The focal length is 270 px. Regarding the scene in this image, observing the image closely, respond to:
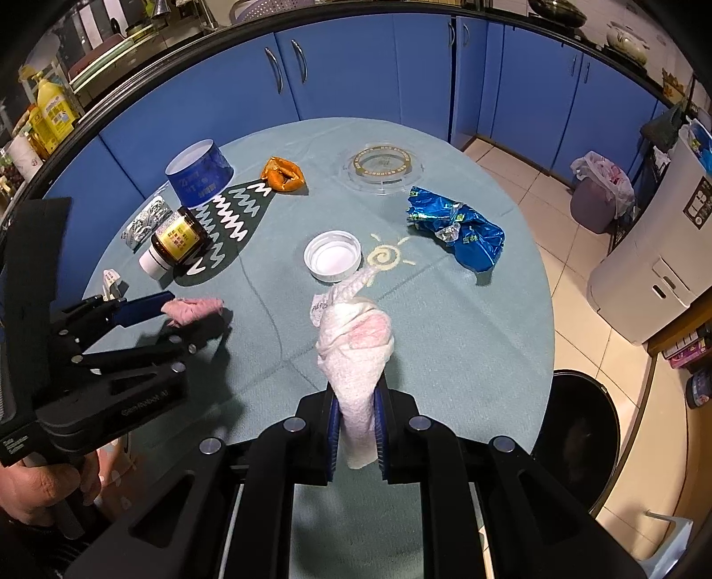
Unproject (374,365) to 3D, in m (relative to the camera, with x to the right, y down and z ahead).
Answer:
(0.007, 0.025, 0.105)

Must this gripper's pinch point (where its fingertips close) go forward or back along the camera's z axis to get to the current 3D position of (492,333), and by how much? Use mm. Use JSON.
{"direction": "forward", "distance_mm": 28}

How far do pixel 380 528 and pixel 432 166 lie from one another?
29.8 centimetres

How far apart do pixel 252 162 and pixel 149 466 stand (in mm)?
347

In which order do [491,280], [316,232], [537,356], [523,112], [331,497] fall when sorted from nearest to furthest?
[331,497], [537,356], [491,280], [316,232], [523,112]

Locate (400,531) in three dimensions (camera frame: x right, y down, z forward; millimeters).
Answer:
(25, 125, 109)

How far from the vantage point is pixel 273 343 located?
175 millimetres

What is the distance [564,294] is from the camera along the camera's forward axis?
774mm

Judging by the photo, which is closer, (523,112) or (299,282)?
(299,282)

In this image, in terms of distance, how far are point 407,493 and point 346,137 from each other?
0.354m

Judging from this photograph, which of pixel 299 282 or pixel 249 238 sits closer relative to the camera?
pixel 299 282

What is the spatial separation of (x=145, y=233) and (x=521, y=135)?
154.5 centimetres

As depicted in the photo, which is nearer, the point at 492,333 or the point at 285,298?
the point at 492,333

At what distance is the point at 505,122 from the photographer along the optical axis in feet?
3.368

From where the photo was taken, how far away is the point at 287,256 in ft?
0.689

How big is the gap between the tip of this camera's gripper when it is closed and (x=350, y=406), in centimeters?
3.2

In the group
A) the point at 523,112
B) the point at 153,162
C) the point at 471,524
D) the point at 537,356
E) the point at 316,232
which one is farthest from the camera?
the point at 523,112

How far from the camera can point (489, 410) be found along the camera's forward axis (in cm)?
13.6

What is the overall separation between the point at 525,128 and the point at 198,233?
4.859ft

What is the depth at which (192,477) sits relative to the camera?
0.051 meters

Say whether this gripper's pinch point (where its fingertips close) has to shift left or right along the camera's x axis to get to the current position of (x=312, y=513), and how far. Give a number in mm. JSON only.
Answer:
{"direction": "left", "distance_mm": 26}

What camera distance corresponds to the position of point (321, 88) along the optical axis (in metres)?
0.490

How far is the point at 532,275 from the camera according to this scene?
0.564 feet

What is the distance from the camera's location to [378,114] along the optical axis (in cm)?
66.9

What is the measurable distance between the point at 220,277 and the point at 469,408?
0.689ft

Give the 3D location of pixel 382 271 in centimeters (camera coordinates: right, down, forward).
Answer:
(1.8, -2.1, 19.0)

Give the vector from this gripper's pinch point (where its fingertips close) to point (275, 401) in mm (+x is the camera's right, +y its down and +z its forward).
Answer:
(-50, 25, 26)
